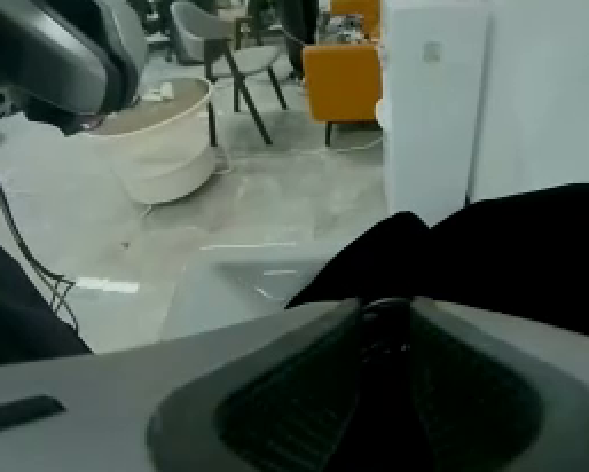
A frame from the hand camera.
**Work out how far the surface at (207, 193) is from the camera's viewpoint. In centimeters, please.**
166.4 centimeters

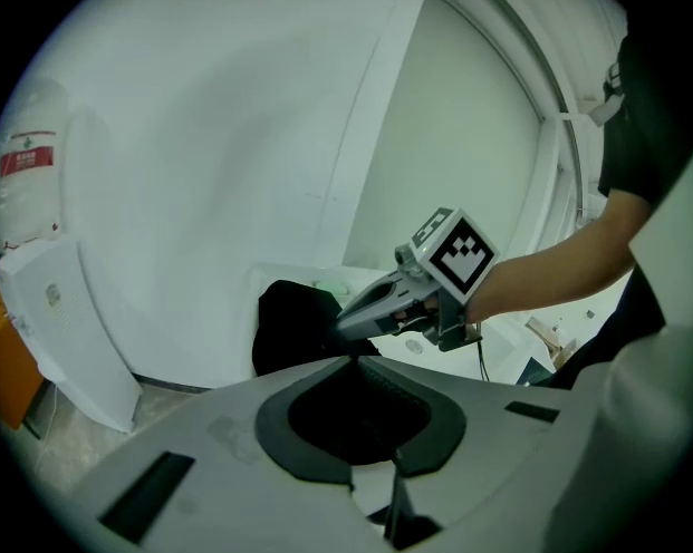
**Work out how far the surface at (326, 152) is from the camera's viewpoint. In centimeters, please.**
37.2 centimeters

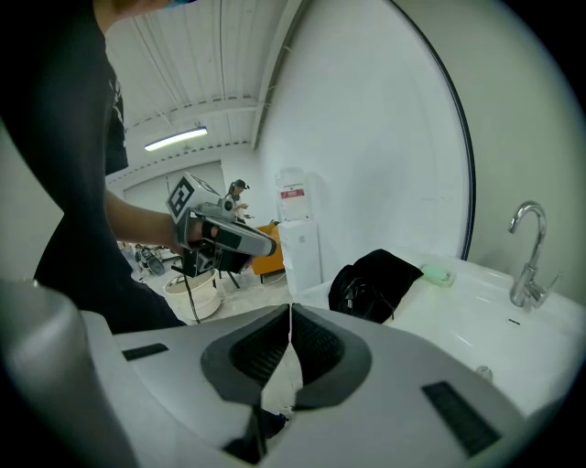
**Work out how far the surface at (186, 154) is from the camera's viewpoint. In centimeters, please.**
301.9 centimeters

